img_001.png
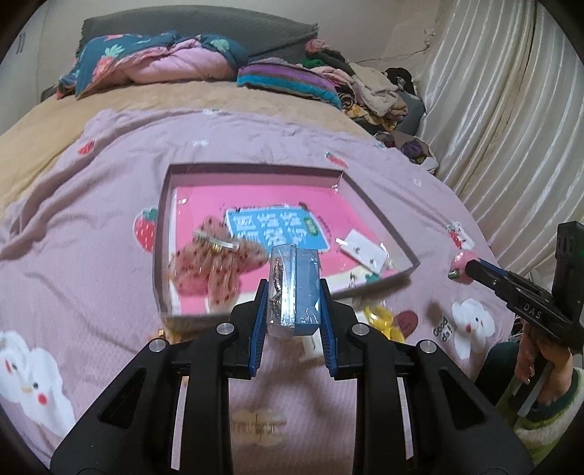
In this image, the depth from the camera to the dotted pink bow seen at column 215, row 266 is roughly 19.4 cm.
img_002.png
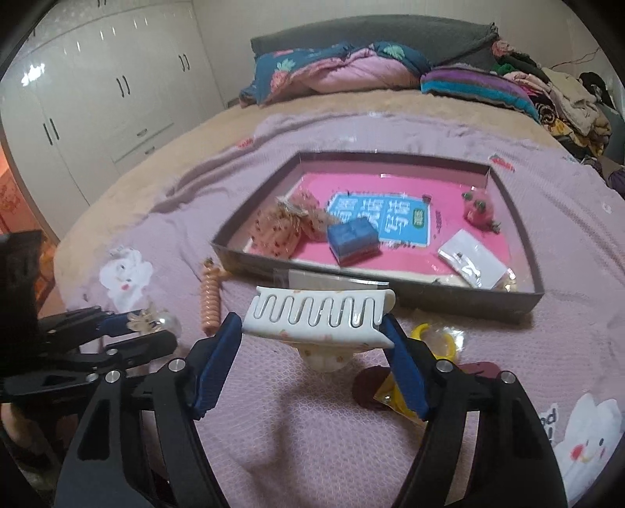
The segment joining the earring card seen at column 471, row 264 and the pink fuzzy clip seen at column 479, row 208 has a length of 7.2 cm.
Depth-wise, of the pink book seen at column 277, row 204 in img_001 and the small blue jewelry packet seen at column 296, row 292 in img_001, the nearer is the small blue jewelry packet.
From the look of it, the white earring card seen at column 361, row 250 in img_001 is 29.3 cm from the camera.
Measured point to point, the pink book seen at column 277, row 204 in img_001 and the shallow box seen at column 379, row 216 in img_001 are 16.1 cm apart.
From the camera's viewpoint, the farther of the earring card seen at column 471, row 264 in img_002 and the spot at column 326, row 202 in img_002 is the spot at column 326, row 202 in img_002.
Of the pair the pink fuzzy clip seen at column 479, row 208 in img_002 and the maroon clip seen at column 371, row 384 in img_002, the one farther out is the pink fuzzy clip.
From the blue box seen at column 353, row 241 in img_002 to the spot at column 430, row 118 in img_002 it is 52.6 cm.
